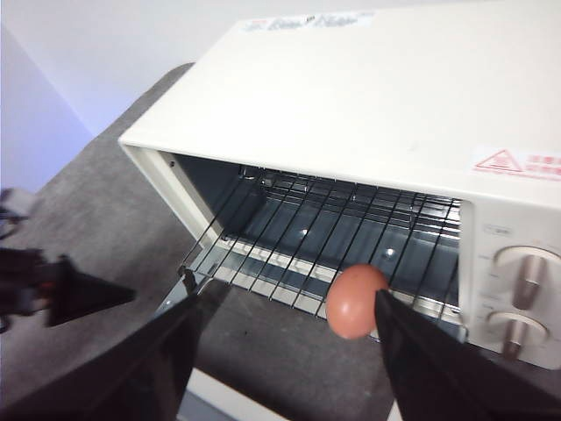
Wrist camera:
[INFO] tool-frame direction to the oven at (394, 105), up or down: up
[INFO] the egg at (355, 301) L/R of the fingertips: right
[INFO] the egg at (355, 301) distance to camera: 28.6 centimetres
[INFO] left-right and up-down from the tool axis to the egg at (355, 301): right by 4.9 centimetres and down by 9.4 centimetres
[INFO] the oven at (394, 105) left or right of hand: right
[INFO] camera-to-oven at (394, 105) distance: 26.6 centimetres
